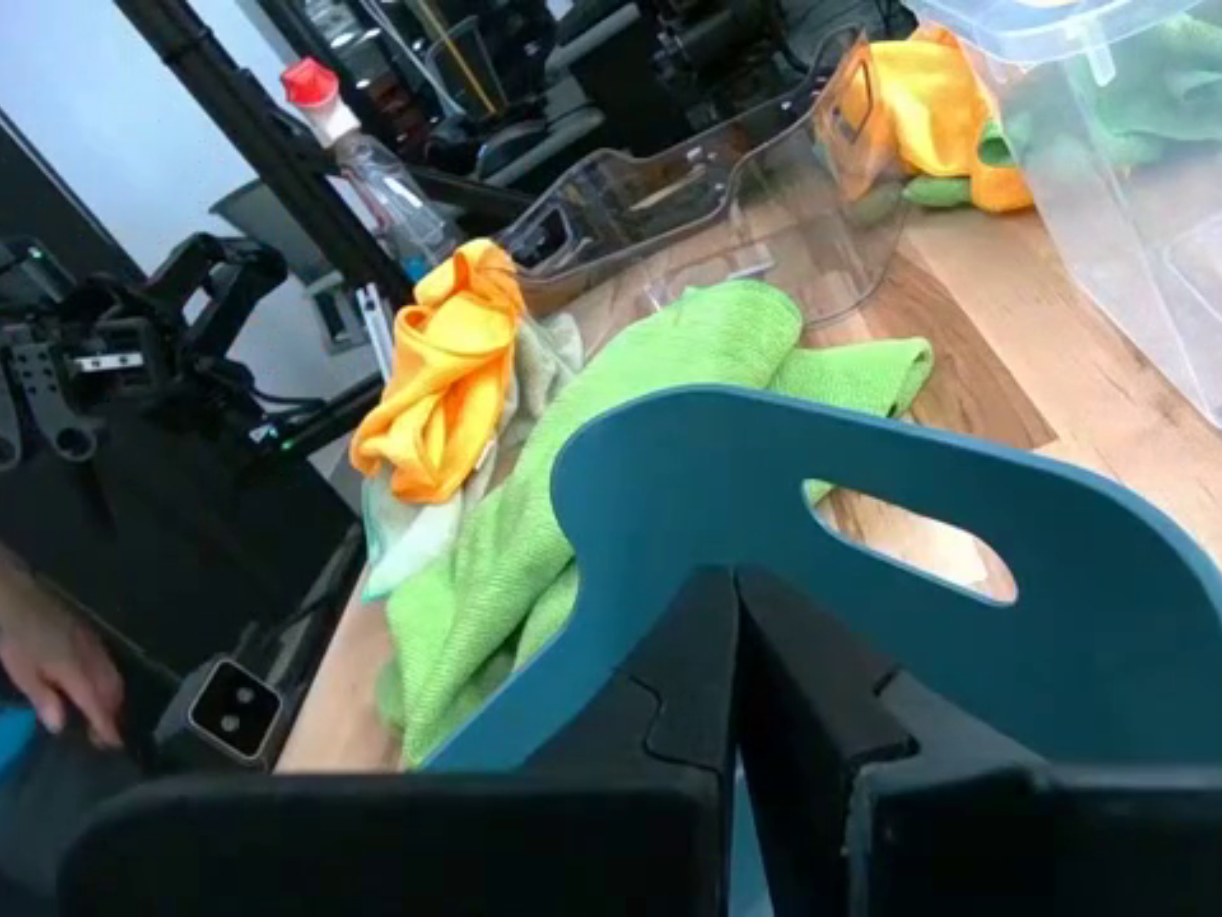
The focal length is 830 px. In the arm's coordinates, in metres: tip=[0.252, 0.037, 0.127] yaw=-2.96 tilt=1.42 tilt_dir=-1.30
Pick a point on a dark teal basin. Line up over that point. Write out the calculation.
Dark teal basin: pixel (927, 497)
Spot straight below the gripper: below the image
Gap right in the image ~ 0.027 m
Gap up in the image ~ 0.047 m
Image right, in the arm's axes = (cos(yaw), sin(yaw)) = (cos(-2.96), sin(-2.96)) = (-0.984, -0.181)
Image up, in the arm's axes = (-sin(yaw), cos(yaw)) = (0.181, -0.984)
Move = gap right * image right + gap up * image up = 0.027 * (-0.984, -0.181) + 0.047 * (0.181, -0.984) = (-0.018, -0.051) m
New position = tip + move = (0.252, 0.037) + (-0.018, -0.051) = (0.234, -0.014) m
Length of the move = sqrt((-0.018)**2 + (-0.051)**2) = 0.054 m
Lined up before the move (within 0.02 m)? 0.054 >= 0.02, so no
